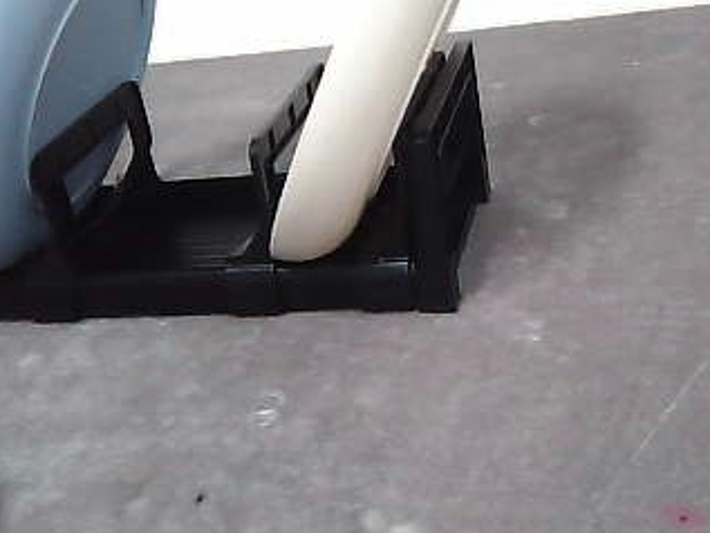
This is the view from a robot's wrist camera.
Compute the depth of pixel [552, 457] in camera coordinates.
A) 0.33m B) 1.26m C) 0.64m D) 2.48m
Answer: A
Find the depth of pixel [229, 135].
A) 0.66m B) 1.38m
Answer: A
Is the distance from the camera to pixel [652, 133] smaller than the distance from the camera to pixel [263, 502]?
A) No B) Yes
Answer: A
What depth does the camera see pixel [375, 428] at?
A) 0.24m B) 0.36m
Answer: B
